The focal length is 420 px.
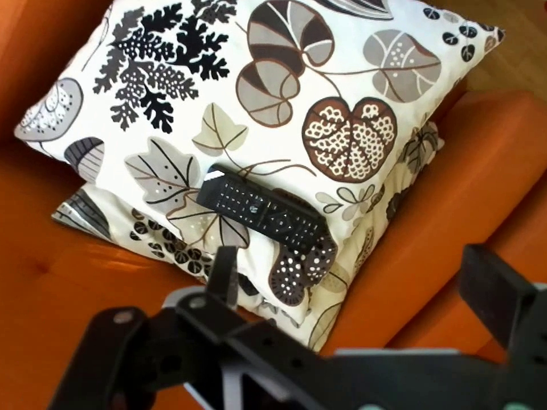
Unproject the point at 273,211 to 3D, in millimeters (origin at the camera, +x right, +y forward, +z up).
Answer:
(0, 508, -8)

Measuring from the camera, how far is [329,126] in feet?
1.584

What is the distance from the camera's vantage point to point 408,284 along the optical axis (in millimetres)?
587

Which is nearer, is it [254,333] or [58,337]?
[254,333]

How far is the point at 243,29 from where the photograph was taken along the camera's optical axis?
487 millimetres

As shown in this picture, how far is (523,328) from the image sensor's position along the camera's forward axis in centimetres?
9.6

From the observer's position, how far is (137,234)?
55.5 centimetres

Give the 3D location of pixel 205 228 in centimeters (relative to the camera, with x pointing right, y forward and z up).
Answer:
(-8.8, 53.7, -3.0)

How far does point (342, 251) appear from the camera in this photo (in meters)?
0.576

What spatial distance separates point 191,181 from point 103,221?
139mm

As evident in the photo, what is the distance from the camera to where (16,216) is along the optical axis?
536 mm

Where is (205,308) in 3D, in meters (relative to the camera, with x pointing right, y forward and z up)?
(-0.018, 0.113, -0.028)

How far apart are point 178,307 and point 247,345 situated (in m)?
0.031

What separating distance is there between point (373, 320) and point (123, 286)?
352mm

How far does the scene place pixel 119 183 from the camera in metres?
0.517

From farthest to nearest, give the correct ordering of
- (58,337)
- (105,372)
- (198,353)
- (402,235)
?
1. (402,235)
2. (58,337)
3. (198,353)
4. (105,372)

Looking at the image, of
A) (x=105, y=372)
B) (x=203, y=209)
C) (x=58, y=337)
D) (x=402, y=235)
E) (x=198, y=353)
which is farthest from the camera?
(x=402, y=235)

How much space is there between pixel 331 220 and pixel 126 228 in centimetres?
27.1

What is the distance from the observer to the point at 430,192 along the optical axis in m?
0.596

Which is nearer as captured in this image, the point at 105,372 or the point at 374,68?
the point at 105,372

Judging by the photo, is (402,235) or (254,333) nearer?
(254,333)

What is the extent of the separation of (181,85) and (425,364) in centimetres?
45.7

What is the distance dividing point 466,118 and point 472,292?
1.852 feet
